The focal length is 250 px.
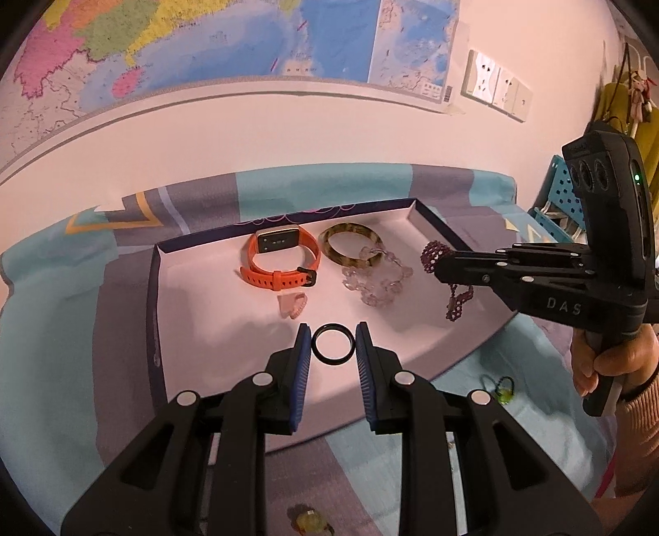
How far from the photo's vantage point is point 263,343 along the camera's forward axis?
17.4 cm

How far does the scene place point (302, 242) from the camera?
243 millimetres

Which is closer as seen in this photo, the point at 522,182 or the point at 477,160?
the point at 477,160

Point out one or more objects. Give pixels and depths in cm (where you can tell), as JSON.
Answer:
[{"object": "yellowish trinket", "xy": [309, 522]}, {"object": "blue perforated basket", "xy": [564, 206]}, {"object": "mottled brown bangle", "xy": [350, 243]}, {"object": "orange watch", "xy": [280, 260], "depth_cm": 23.4}, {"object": "black ring", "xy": [333, 349]}, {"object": "white tray", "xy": [206, 322], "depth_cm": 17.7}]

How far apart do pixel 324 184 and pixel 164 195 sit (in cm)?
19.5

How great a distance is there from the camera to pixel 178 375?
141 millimetres

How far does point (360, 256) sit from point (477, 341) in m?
0.138

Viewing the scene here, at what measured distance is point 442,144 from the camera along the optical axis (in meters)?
0.361

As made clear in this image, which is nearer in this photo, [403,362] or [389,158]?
[403,362]

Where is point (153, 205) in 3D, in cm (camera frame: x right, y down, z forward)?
(-20.1, -6.8, 22.8)

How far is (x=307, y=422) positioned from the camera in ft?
0.452

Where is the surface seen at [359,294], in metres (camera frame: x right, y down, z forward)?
(0.024, 0.024, 0.219)

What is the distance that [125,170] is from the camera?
7.89 inches

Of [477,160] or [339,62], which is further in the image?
[477,160]

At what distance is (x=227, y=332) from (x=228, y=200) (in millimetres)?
161

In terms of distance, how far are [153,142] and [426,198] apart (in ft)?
1.318

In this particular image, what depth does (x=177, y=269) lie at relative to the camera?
20.6 cm

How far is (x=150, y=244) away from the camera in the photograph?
248 mm
